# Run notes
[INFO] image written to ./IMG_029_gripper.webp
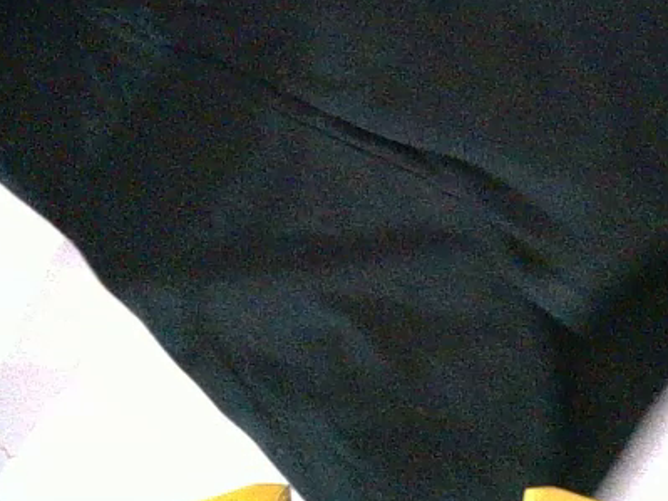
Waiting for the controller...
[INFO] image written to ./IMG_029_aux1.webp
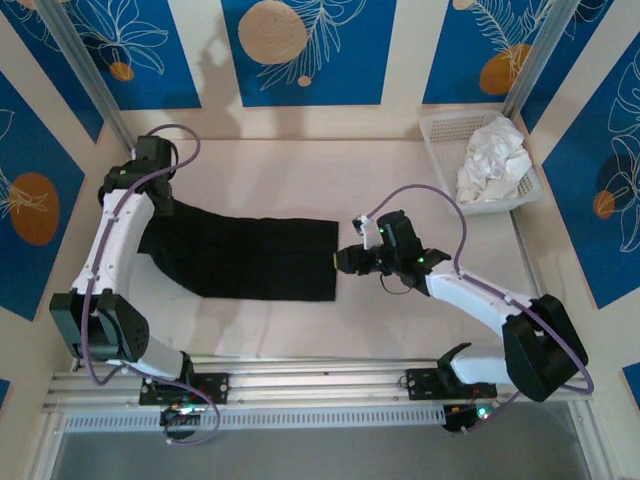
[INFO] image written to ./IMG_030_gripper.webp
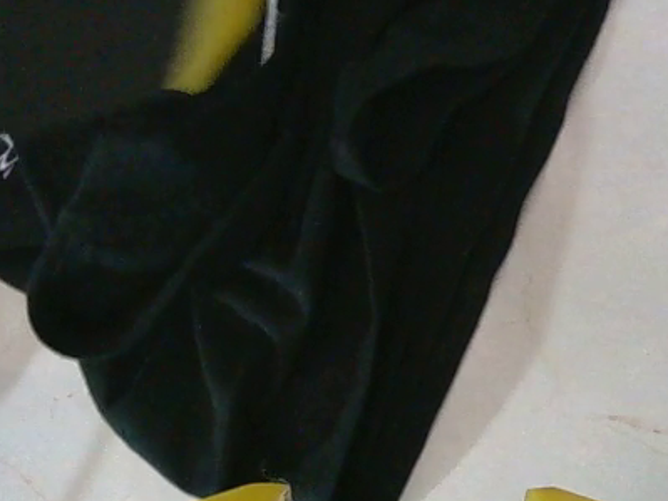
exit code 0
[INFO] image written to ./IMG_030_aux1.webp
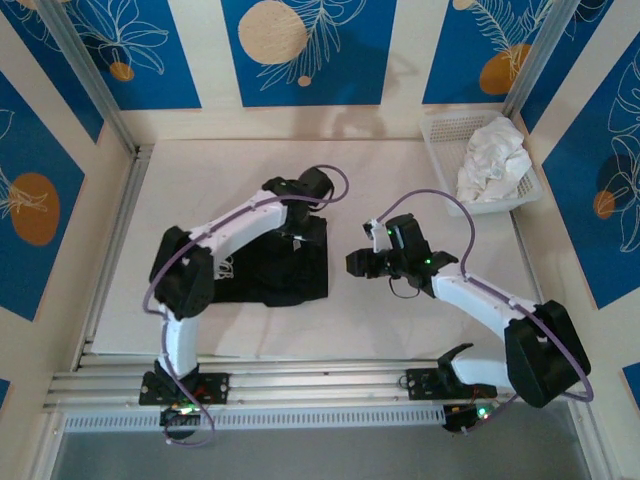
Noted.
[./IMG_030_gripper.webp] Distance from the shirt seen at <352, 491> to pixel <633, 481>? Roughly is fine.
0.09 m
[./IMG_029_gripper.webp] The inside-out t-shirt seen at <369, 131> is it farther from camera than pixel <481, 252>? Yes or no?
yes
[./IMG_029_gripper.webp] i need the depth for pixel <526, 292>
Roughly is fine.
0.21 m
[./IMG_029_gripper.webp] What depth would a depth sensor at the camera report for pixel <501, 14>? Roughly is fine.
0.25 m
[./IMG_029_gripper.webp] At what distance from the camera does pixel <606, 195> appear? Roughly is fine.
0.20 m
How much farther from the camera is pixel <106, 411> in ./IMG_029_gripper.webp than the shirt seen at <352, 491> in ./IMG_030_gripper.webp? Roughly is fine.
0.14 m
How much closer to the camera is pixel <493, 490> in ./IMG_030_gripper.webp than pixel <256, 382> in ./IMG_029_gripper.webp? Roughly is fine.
0.09 m
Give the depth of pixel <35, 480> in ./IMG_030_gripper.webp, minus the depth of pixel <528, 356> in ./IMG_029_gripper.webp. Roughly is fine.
0.13 m
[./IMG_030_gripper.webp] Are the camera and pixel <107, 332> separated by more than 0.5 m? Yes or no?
no
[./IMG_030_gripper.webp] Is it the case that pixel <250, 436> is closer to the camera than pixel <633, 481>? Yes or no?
no
